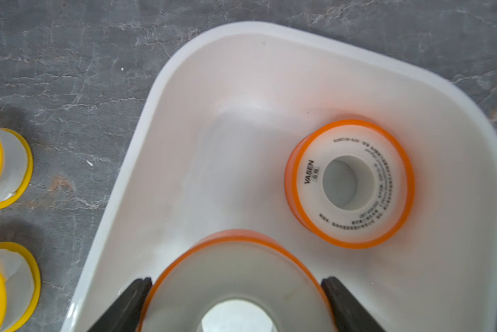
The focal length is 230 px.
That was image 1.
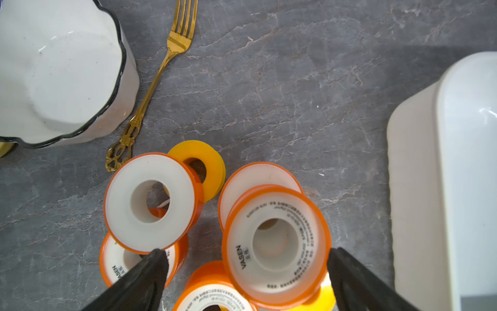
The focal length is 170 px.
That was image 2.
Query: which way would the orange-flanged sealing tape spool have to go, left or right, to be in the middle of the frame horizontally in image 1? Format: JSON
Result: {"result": "left"}
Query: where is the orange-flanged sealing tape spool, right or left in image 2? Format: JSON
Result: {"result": "left"}
